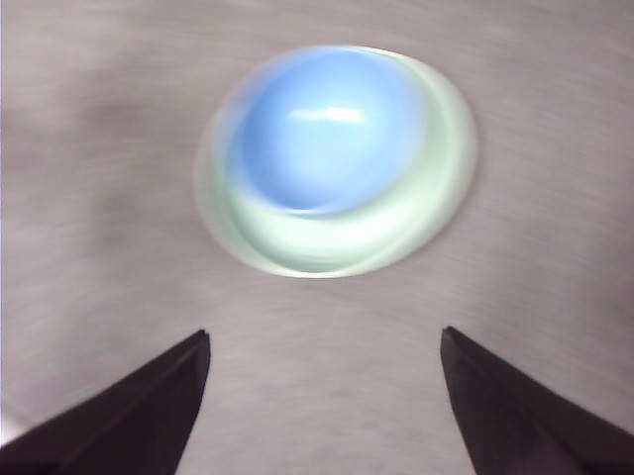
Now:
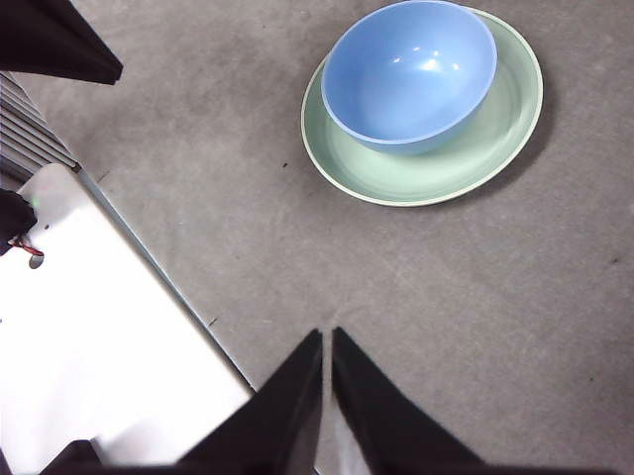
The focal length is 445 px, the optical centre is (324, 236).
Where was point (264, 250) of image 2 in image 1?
[74, 314]
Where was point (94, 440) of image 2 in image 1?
out of view
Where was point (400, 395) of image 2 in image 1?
on the gripper
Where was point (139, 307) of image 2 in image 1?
out of view
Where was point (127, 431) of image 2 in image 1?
out of view
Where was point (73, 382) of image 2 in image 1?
out of view
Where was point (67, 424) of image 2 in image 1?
out of view
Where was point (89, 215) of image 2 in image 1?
out of view
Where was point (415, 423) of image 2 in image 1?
on the gripper
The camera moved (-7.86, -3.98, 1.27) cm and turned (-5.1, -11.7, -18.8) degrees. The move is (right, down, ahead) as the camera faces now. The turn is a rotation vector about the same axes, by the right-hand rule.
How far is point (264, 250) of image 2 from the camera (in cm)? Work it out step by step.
Match in image 1: (74, 314)
Lens distortion: small
Without the rotation = (74, 314) rotated by (5.1, 11.7, 18.8) degrees = (178, 206)
Parallax in x = 178 − 264 = -86 px
Pixels from centre = 178 − 324 = -146 px
Depth = (focal length × move right − pixels from centre × move ahead) ÷ parallax = (445 × (-7.86) − (-146) × 1.27) ÷ (-86) = (-3497.7 − (-185.42)) ÷ (-86) = -3312.28 ÷ (-86) = 38.5 cm
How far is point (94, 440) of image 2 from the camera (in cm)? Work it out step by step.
Match in image 1: out of view, so can't triangulate
Depth ≈ 37.5 cm
